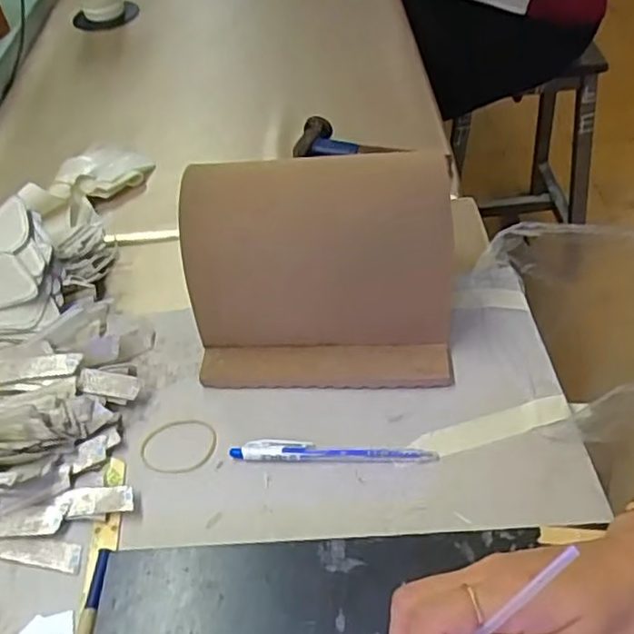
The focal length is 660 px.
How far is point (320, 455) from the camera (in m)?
0.44
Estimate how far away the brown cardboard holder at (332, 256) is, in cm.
47.5
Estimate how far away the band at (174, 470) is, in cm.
46.6
